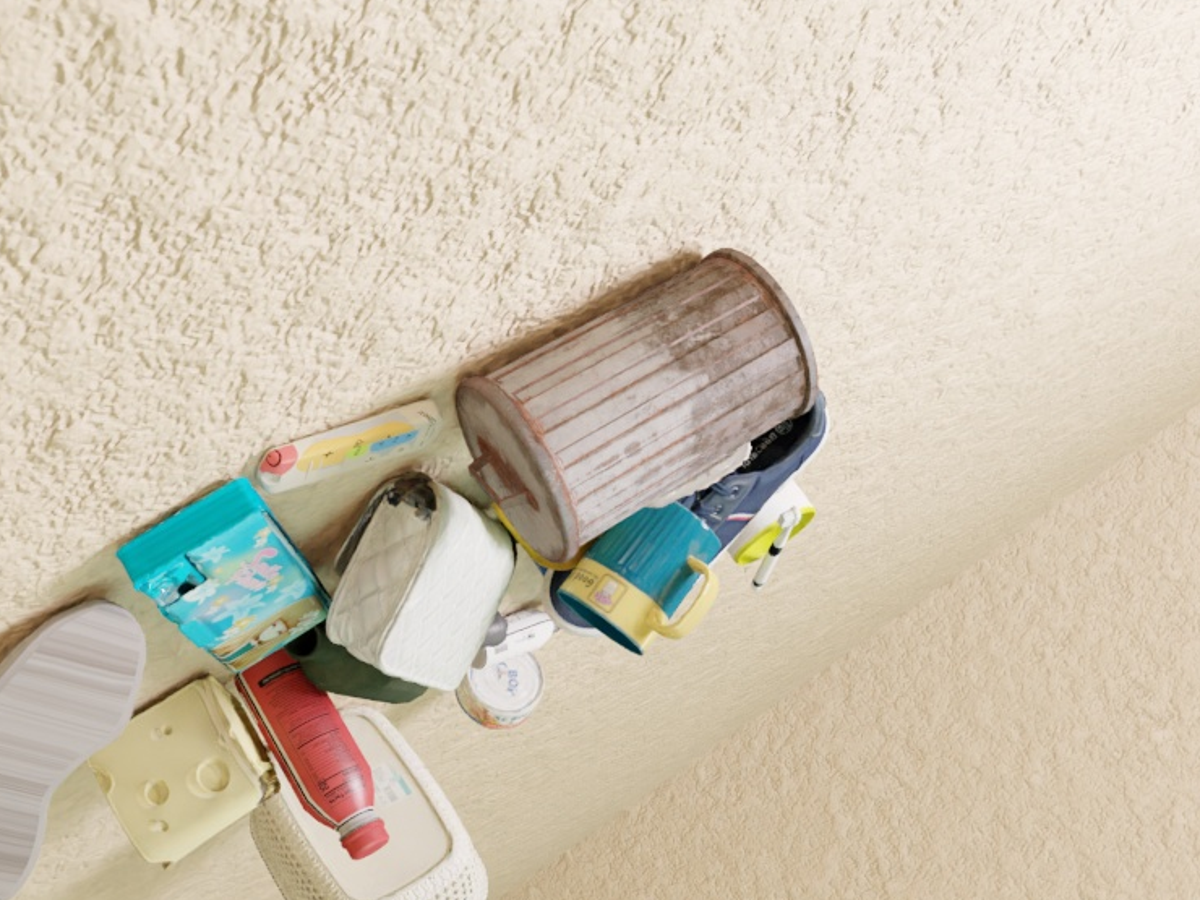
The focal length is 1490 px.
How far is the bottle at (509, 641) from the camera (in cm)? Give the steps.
Endpoints: (478, 653), (557, 629)
True size ≈ 8.1 cm
Size in the image = √((557 − 478)² + (653 − 629)²) = 83 px
Distance = focal length × true size ÷ size in the image = 1490 × 8.1 ÷ 83 = 145.4 cm
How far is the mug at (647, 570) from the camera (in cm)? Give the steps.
Endpoints: (702, 520), (600, 632)
True size ≈ 11.5 cm
Size in the image = √((702 − 600)² + (632 − 520)²) = 151 px
Distance = focal length × true size ÷ size in the image = 1490 × 11.5 ÷ 151 = 113.5 cm
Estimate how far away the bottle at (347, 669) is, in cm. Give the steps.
Endpoints: (297, 637), (406, 703)
True size ≈ 10.1 cm
Size in the image = √((406 − 297)² + (703 − 637)²) = 127 px
Distance = focal length × true size ÷ size in the image = 1490 × 10.1 ÷ 127 = 118.5 cm
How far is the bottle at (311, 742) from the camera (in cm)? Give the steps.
Endpoints: (261, 660), (372, 855)
True size ≈ 17.7 cm
Size in the image = √((372 − 261)² + (855 − 660)²) = 224 px
Distance = focal length × true size ÷ size in the image = 1490 × 17.7 ÷ 224 = 117.7 cm
